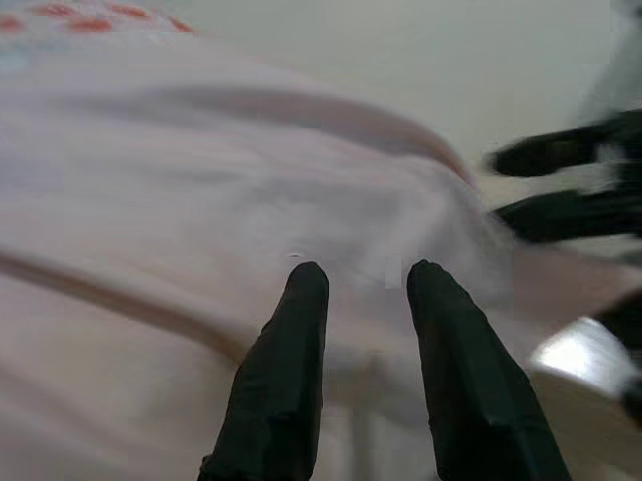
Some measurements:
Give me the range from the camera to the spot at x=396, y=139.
It's roughly 24.8 cm from the lens.
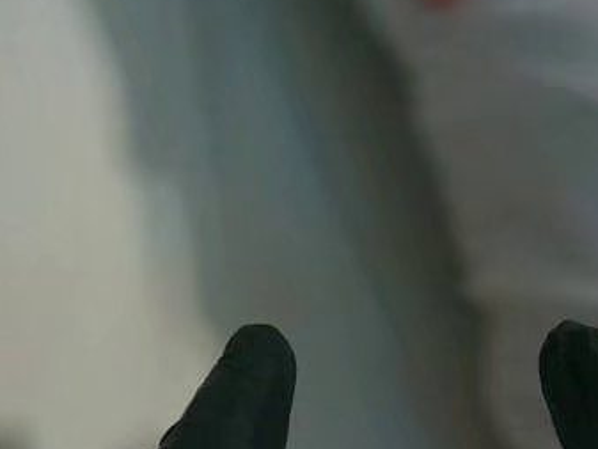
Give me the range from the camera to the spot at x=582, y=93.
It's roughly 14.6 cm from the lens.
